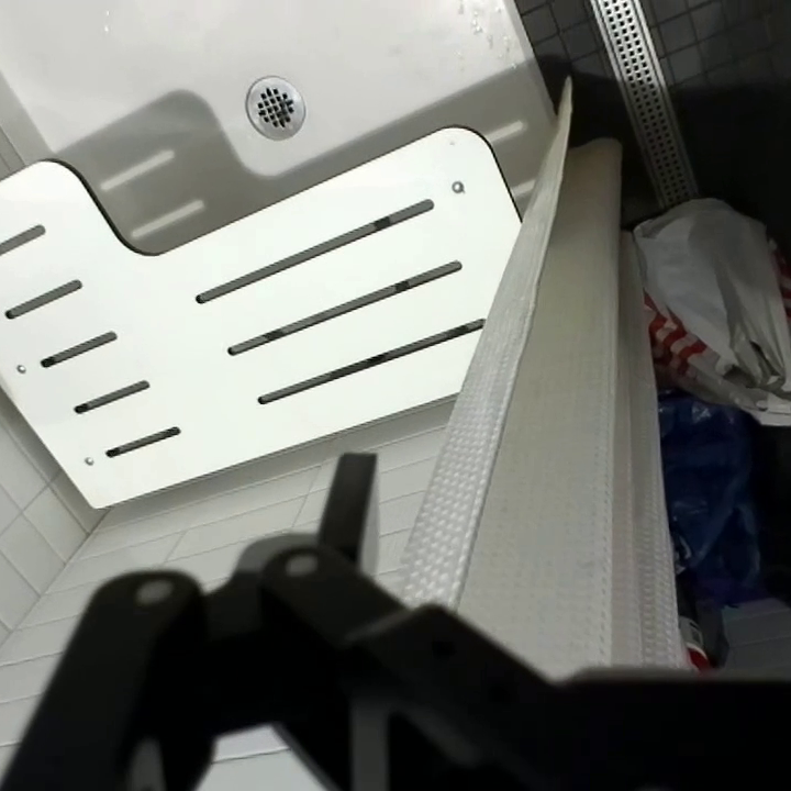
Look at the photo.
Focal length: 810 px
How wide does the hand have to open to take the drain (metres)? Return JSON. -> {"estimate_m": 0.11}
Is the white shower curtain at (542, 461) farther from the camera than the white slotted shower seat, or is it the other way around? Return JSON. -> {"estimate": "white slotted shower seat"}
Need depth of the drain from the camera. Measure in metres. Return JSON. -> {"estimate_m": 1.55}
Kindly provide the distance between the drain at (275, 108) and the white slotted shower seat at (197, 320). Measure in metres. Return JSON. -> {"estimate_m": 0.56}
